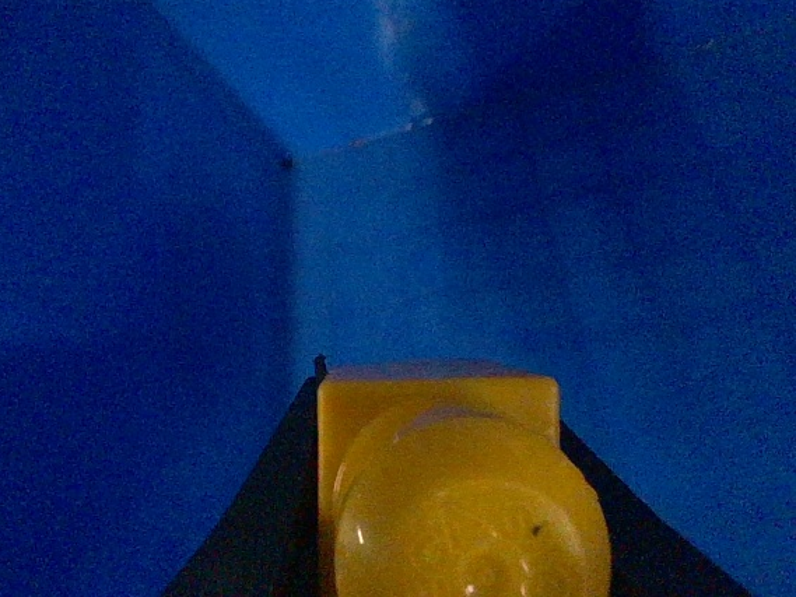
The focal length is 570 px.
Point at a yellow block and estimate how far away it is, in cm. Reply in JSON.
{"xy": [452, 492], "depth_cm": 6.1}
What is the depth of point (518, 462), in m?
0.062
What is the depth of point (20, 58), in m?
0.174
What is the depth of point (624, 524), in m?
0.065
